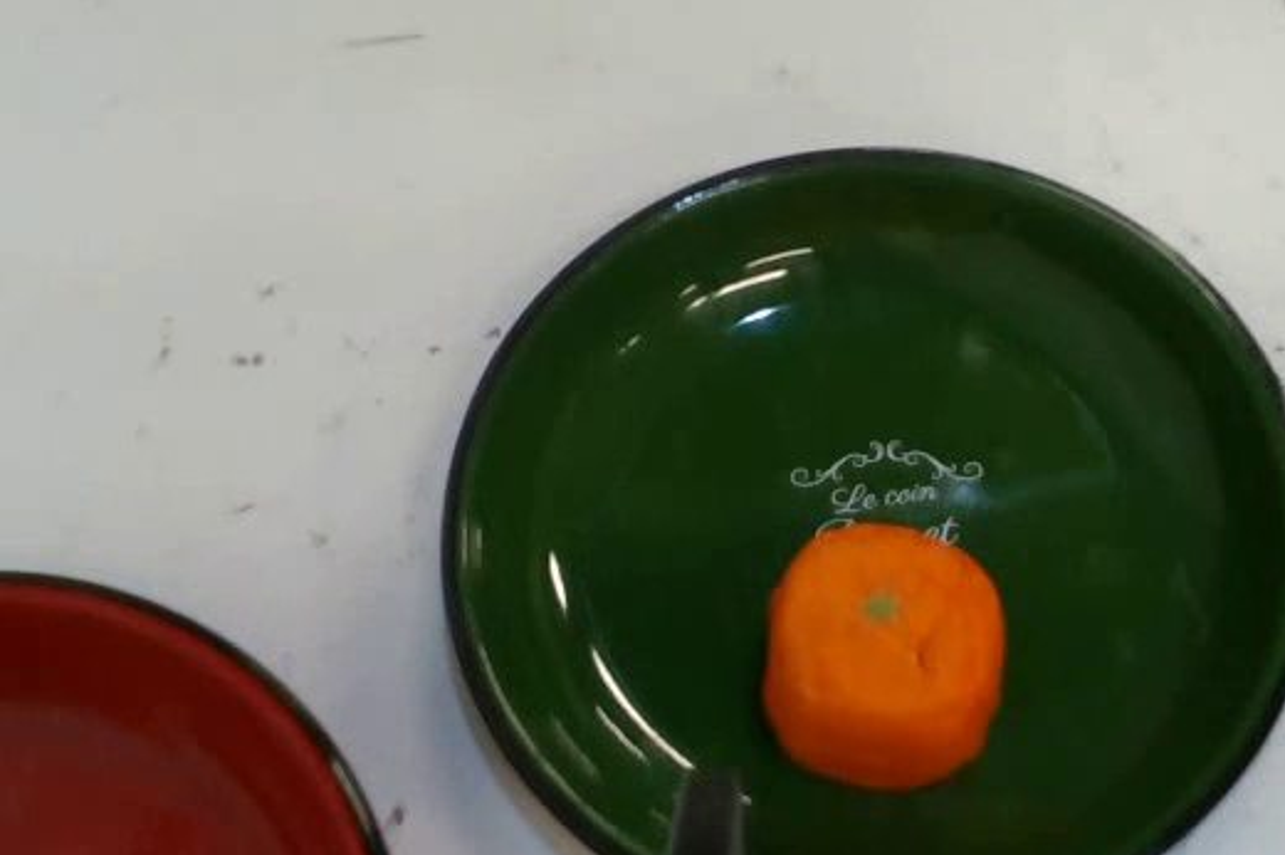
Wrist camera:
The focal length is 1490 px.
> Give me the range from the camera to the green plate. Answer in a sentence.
The z-distance from the camera to the green plate is 0.430 m.
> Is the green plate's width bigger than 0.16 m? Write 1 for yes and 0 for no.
1
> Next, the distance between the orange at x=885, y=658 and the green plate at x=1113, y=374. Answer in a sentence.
In the real scene, the orange and the green plate are separated by 0.128 m, point to point.
